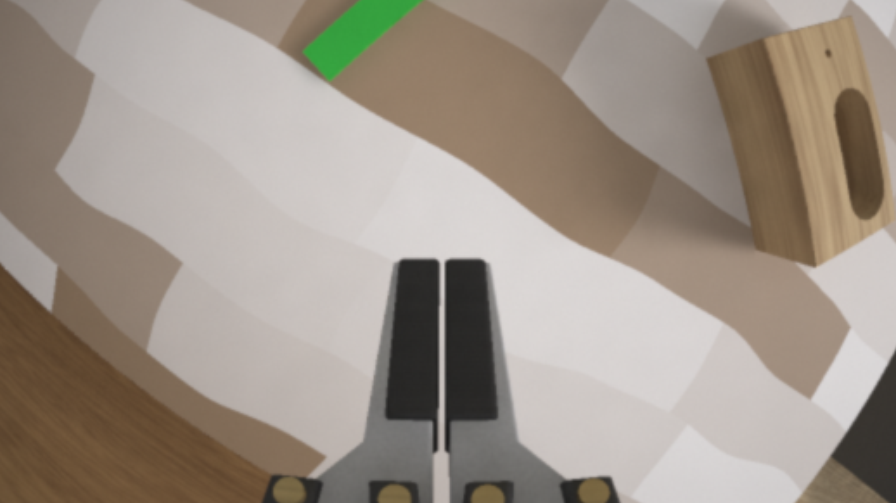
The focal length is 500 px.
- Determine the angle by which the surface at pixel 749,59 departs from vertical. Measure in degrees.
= 0
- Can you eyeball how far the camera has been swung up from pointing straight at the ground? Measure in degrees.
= 10
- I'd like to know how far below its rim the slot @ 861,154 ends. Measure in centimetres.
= 2.9
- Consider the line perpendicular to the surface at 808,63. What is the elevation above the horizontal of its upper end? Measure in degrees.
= 90
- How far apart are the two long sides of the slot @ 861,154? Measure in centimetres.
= 3.0
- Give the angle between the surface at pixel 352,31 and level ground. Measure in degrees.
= 0
